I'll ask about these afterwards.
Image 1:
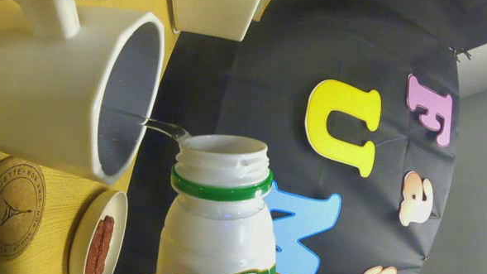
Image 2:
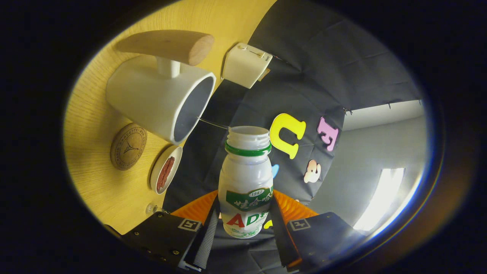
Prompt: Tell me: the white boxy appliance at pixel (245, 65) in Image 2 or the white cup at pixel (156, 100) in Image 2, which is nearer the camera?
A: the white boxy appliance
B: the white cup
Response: B

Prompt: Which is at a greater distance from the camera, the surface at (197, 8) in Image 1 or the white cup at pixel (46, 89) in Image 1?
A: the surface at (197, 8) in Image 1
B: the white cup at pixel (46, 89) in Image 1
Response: A

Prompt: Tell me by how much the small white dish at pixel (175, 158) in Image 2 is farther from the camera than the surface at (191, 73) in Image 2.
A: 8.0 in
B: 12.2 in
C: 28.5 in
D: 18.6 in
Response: B

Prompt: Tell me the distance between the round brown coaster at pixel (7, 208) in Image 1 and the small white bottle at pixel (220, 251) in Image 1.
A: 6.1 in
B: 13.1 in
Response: A

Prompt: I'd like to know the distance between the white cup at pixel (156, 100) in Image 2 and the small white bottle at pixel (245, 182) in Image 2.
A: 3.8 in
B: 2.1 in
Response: A

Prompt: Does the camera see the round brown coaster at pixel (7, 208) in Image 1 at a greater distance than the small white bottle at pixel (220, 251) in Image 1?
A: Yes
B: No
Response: A

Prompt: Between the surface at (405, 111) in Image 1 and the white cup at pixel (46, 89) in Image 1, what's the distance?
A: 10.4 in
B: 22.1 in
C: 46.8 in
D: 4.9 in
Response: C

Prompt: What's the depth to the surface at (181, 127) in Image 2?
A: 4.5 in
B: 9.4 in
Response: A

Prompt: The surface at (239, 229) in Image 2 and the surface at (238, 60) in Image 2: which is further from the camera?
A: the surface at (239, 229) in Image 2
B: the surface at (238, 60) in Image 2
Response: B

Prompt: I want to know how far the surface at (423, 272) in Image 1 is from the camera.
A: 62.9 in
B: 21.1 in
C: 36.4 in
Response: C

